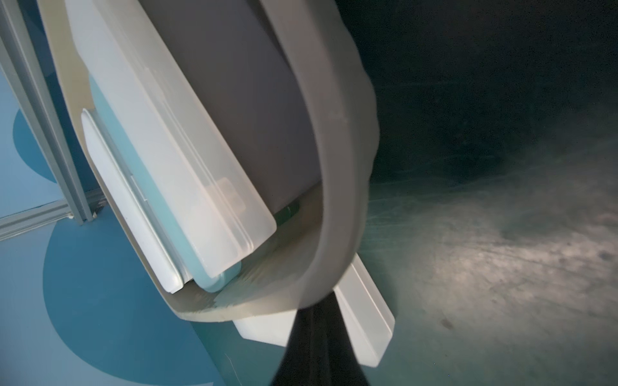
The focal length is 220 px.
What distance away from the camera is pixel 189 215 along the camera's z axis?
11.4 cm

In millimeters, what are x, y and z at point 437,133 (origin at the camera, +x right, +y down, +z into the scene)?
(52, -20, 87)

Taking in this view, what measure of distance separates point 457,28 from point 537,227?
0.071 m

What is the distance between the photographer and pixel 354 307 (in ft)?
0.373

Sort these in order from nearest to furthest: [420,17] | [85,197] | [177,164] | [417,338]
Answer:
[420,17] → [177,164] → [417,338] → [85,197]

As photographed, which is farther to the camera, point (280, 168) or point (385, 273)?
point (385, 273)

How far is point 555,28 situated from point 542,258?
0.070m

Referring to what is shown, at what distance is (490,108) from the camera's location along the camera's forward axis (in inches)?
2.96

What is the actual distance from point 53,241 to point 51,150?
28.5cm

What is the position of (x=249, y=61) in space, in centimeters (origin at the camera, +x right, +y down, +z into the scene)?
(-2.3, -4.6, 8.6)

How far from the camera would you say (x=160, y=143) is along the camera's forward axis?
105 mm

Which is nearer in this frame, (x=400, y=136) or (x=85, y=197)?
(x=400, y=136)

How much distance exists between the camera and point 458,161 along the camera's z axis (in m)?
0.086

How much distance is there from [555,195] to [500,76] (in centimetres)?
4.1

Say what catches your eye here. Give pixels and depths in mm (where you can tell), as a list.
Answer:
- pencil case (364, 320): 114 mm
- storage box (341, 167)

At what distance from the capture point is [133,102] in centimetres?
10.6

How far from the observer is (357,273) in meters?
0.121

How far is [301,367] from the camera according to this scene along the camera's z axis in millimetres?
63
